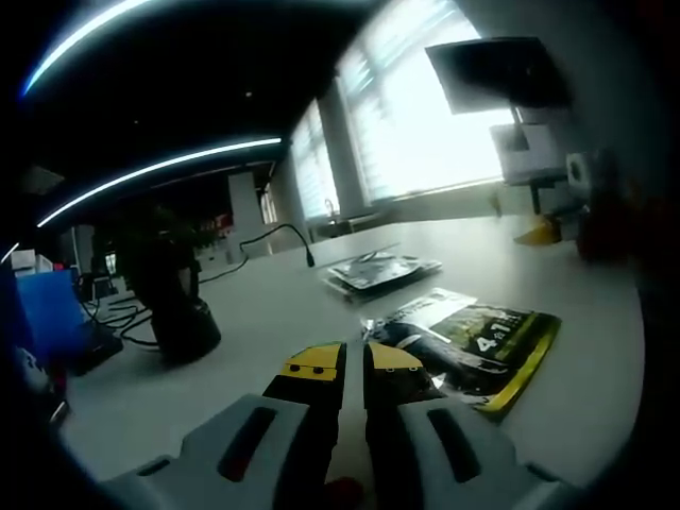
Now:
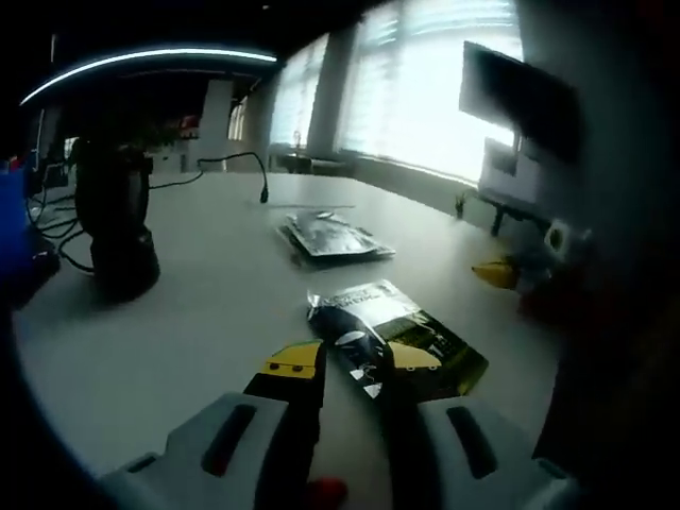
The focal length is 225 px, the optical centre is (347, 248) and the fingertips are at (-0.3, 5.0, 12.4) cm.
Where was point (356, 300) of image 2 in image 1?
[410, 312]
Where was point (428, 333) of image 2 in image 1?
[489, 316]
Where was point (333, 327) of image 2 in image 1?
[388, 339]
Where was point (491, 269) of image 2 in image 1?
[530, 232]
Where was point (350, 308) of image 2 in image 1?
[404, 320]
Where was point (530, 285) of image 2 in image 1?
[575, 227]
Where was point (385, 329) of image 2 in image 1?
[442, 326]
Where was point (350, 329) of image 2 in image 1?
[405, 336]
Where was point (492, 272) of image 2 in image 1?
[533, 234]
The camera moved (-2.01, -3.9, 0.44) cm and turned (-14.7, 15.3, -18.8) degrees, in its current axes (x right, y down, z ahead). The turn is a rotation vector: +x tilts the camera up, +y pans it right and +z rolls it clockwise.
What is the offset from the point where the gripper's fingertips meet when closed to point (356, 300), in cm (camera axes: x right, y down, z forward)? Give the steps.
Same point in image 1: (410, 312)
Lens distortion: too large to triangulate
Depth by eye ≈ 22.9 cm
Right of the camera = (x - centre x) · depth / focal length = (356 - 347) · 22.9 / 225 = 0.9 cm
Down from the camera = (y - centre y) · depth / focal length = (300 - 248) · 22.9 / 225 = 5.3 cm
From the fingertips = (right, down, depth) - fingertips = (0.9, 5.3, 22.9) - (-0.3, 5.0, 12.4) = (1.2, 0.3, 10.5) cm
Between the fingers? no
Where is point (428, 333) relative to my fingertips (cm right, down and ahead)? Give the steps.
Same point in image 1: (489, 316)
Lens distortion: too large to triangulate
Depth by eye ≈ 19.3 cm
Right of the camera ≈ 7.8 cm
Down from the camera ≈ 8.0 cm
From the fingertips = (right, down, depth) - fingertips = (7.8, 8.0, 19.3) - (-0.3, 5.0, 12.4) = (8.1, 3.0, 6.9) cm
Between the fingers? no
